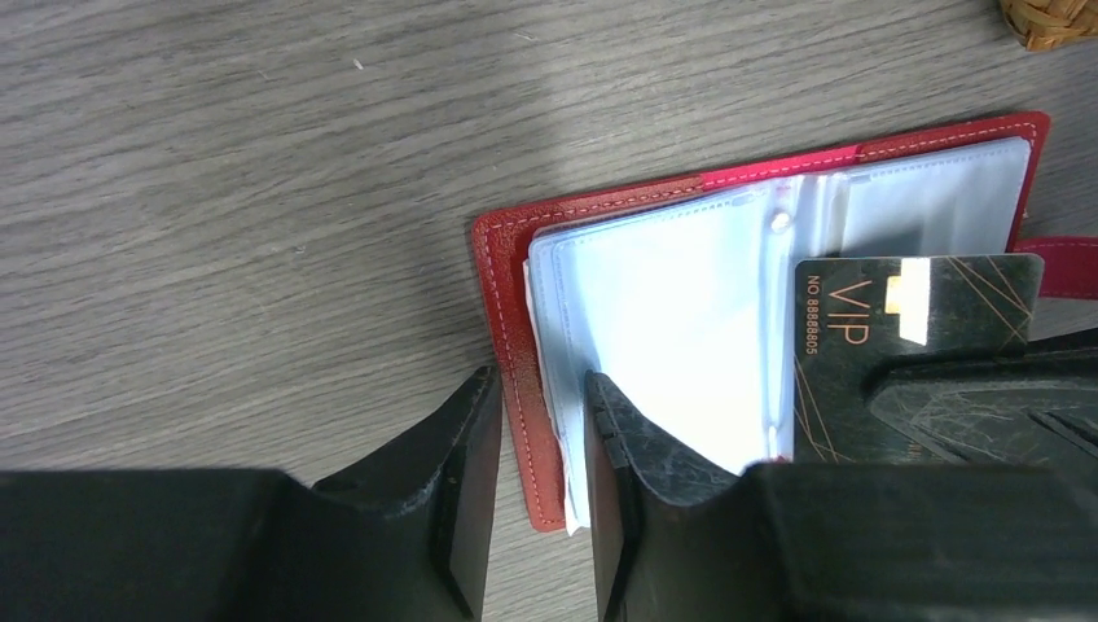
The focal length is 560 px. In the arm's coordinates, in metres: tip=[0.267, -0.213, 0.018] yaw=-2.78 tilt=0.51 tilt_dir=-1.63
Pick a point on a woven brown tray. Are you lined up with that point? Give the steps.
Woven brown tray: pixel (1058, 29)
Going straight down, the gripper lands at: (535, 378)
Error right in the image ≈ 0.119 m
Error up in the image ≈ 0.085 m
Image right, in the arm's axes = (cos(yaw), sin(yaw)) = (cos(-2.78), sin(-2.78)) = (-0.935, -0.354)
Image up, in the arm's axes = (-sin(yaw), cos(yaw)) = (0.354, -0.935)
Move = error right × image right + error up × image up = 0.119 × (-0.935, -0.354) + 0.085 × (0.354, -0.935) = (-0.081, -0.122) m
Target = tip + move = (0.267, -0.213) + (-0.081, -0.122) = (0.186, -0.335) m
Distance to move = √((-0.081)² + (-0.122)²) = 0.146 m
Lined up (within 0.02 m)? 0.146 ≥ 0.02, so no
